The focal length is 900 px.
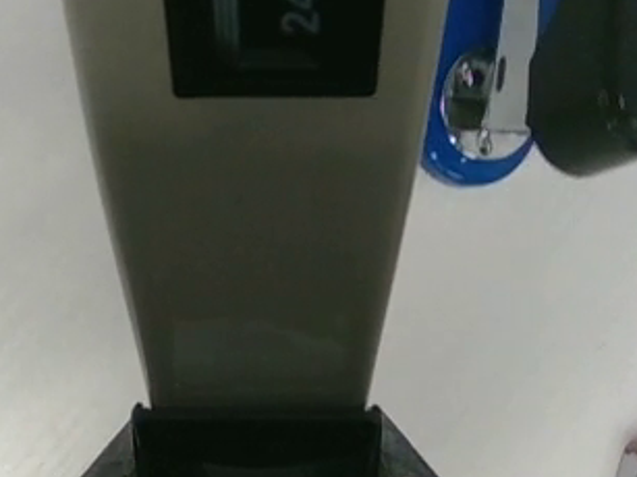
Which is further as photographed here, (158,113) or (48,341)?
(48,341)

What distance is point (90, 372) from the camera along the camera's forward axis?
20.4 cm

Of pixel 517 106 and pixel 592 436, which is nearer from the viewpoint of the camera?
pixel 517 106

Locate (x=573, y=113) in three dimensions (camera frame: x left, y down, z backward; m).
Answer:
(-0.050, -0.024, -0.182)

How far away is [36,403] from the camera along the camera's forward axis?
19.9cm

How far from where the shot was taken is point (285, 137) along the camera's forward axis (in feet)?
0.246

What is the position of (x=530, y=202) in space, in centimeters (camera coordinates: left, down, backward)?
(-5.7, -0.9, -24.9)

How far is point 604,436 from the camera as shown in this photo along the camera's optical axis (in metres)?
0.270

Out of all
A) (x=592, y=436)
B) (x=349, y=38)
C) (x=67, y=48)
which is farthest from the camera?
(x=592, y=436)

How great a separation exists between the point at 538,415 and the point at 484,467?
22mm

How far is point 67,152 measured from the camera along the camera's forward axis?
19.7cm

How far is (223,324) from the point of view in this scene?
0.298 ft

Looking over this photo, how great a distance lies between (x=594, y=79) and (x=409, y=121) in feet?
0.365

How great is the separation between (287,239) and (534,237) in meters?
0.178

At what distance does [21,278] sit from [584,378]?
162 millimetres

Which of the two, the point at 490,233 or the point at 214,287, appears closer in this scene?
the point at 214,287

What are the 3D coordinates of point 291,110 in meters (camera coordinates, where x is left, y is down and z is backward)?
(0.002, -0.010, -0.073)

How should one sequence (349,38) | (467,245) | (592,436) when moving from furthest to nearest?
(592,436) → (467,245) → (349,38)

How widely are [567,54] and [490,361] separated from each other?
9.7cm

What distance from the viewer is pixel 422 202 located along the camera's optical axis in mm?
234

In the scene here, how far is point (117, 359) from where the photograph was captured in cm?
20.6

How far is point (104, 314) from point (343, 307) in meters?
0.124

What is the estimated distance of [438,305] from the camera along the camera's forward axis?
0.240m
